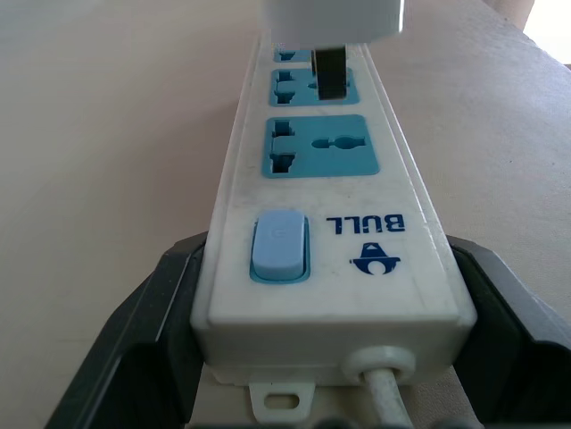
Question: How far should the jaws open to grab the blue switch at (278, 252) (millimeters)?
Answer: 11 millimeters

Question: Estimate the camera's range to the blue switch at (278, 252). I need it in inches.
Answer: 2.9 inches

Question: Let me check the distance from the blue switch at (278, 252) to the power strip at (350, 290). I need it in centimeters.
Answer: 1.6 centimeters

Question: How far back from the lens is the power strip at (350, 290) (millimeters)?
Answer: 70 millimeters

